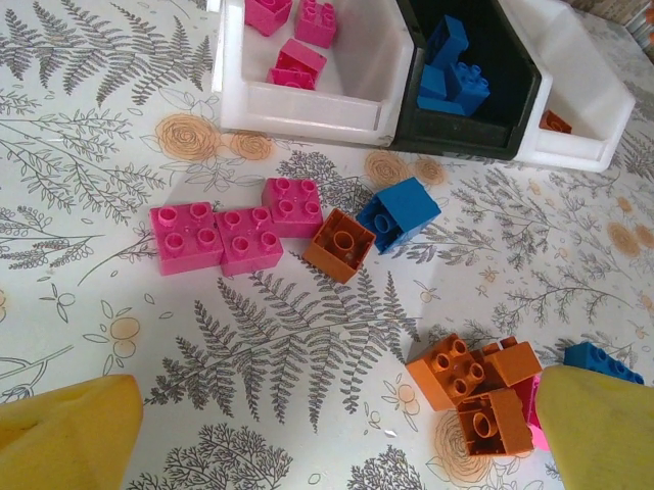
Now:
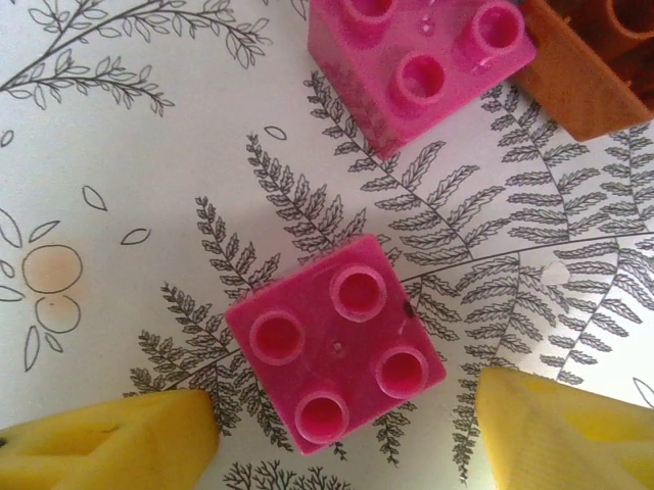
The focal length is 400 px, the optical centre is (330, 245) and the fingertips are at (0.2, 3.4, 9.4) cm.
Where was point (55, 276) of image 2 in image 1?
[125, 331]
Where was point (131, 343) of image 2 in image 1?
[158, 363]
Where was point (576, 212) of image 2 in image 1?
[350, 311]
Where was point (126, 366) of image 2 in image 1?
[154, 374]
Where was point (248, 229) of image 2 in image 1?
[216, 313]
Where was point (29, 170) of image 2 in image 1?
[121, 286]
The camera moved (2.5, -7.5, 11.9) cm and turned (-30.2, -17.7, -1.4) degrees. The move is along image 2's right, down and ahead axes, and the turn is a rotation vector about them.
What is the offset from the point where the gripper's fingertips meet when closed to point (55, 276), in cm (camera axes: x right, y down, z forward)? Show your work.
Same point in image 1: (125, 331)
Lens distortion: small
Corrected for the turn = (125, 331) rotated by (30.2, 17.7, 1.4) degrees = (263, 112)
Disparity in x = 263 - 55 = 208 px
Pixels from centre = 263 - 330 = -67 px
Depth = (focal length * move right - pixels from centre * move ahead) / disparity = (400 * 2.5 - (-67) * 11.9) / 208 = (1000 - (-797.3)) / 208 = 1797.3 / 208 = 8.6 cm
Right of the camera = (x - centre x) * depth / focal length = (55 - 330) * 8.6 / 400 = -5.9 cm
Down from the camera = (y - centre y) * depth / focal length = (276 - 245) * 8.6 / 400 = 0.7 cm
Offset = (right, down, depth) - fingertips = (-5.9, 0.7, 8.6) - (0.2, 3.4, 9.4) = (-6.1, -2.7, -0.8) cm
Is that point where the fingertips would close? no
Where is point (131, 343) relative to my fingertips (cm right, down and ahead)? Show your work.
Same point in image 1: (158, 363)
Lens distortion: small
Corrected for the turn = (158, 363) rotated by (30.2, 17.7, 1.4) degrees = (294, 142)
Disparity in y = 142 - 343 = -201 px
Pixels from centre = 142 - 245 = -103 px
Depth = (focal length * move down - pixels from centre * move ahead) / disparity = (400 * (-7.5) - (-103) * 11.9) / (-201) = (-3000 - (-1225.7)) / (-201) = -1774.3 / (-201) = 8.8 cm
Right of the camera = (x - centre x) * depth / focal length = (131 - 330) * 8.8 / 400 = -4.4 cm
Down from the camera = (y - centre y) * depth / focal length = (343 - 245) * 8.8 / 400 = 2.2 cm
Offset = (right, down, depth) - fingertips = (-4.4, 2.2, 8.8) - (0.2, 3.4, 9.4) = (-4.6, -1.2, -0.6) cm
Is that point where the fingertips would close? maybe
